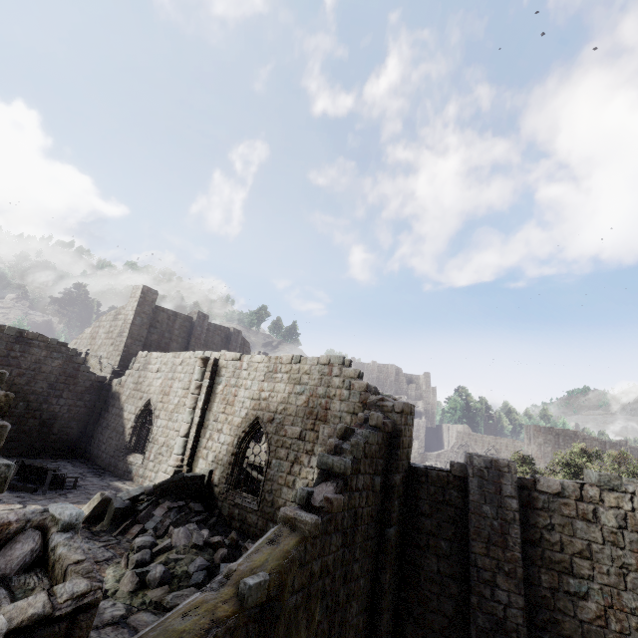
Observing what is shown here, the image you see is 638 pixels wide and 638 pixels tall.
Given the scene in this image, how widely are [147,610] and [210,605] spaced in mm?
3342

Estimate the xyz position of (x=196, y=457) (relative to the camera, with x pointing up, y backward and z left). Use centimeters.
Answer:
(-641, -1480, 567)

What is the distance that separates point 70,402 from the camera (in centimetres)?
1950

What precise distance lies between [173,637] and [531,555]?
9624 millimetres

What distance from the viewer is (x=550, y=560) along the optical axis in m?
8.91

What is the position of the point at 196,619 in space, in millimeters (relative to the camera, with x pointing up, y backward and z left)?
(-4339, -4605, 1763)

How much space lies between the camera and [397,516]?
9750 mm

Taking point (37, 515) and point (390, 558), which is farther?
point (390, 558)

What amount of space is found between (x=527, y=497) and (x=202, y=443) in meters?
12.8

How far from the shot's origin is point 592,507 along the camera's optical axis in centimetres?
900

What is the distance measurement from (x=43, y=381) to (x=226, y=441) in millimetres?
12755

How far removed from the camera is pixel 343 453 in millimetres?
8391

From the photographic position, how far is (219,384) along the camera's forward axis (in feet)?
51.3

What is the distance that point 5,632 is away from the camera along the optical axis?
2.44 m

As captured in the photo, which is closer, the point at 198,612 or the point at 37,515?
the point at 37,515

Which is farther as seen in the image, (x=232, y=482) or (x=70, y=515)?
(x=232, y=482)

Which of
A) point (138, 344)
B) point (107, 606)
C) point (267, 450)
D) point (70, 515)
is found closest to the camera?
point (70, 515)

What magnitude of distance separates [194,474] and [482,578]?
1087 centimetres

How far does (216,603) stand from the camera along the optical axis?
494 cm

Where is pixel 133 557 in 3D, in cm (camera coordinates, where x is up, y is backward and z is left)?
(-597, -797, 465)

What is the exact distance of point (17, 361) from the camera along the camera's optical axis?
17.5 meters

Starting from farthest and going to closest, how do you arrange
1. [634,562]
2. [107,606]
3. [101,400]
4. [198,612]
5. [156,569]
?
[101,400] > [634,562] > [156,569] > [107,606] > [198,612]

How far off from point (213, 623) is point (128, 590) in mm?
4111
